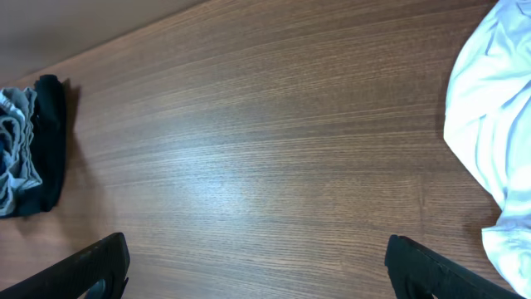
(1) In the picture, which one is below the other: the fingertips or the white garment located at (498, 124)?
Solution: the fingertips
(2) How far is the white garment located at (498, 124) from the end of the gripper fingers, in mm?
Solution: 258
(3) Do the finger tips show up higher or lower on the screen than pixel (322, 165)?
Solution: lower
